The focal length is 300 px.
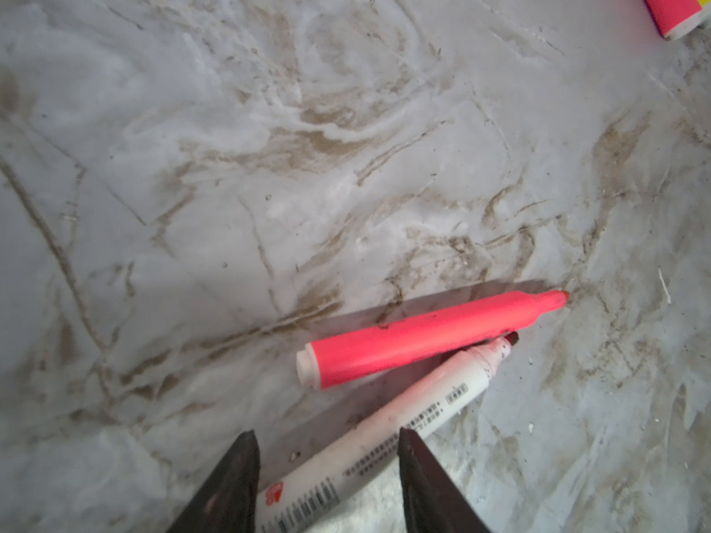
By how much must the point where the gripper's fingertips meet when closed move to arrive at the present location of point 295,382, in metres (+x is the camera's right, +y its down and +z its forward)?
(-0.014, -0.015, 0.016)

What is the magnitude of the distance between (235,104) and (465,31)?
119mm

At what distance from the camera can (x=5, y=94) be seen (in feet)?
0.30

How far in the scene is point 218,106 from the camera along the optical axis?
114 millimetres

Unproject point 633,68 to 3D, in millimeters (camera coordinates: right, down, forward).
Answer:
(158, -106, 192)

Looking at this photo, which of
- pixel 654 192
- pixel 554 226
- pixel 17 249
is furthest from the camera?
pixel 654 192

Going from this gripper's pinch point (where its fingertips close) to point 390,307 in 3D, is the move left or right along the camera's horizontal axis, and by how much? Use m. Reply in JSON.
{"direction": "right", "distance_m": 0.022}

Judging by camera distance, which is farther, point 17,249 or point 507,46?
point 507,46

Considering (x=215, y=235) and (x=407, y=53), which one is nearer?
(x=215, y=235)

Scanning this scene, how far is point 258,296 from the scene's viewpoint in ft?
0.35

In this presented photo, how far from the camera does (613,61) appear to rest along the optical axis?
18.7cm

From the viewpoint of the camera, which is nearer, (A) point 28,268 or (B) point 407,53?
(A) point 28,268

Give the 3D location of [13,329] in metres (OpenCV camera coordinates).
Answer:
(-0.106, 0.018, 0.083)

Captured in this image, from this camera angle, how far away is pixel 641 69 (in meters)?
0.19

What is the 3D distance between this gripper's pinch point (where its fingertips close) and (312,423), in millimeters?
18

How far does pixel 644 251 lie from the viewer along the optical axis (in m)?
0.17

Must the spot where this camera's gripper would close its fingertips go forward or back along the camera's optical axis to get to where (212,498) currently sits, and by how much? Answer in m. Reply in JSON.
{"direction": "back", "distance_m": 0.029}

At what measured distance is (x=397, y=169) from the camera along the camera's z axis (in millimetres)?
134

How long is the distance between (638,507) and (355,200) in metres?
0.19

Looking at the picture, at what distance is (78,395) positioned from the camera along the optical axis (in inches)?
3.39

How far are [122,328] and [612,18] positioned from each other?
0.944 feet

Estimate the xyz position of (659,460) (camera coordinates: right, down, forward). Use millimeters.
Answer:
(149, 89, 156)

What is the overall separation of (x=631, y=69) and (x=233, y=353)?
257 mm

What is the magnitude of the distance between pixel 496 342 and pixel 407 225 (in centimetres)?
5.7

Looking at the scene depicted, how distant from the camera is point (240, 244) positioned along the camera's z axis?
109 millimetres

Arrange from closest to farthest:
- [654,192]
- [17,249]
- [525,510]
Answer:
[17,249], [525,510], [654,192]

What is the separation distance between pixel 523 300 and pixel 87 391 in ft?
0.53
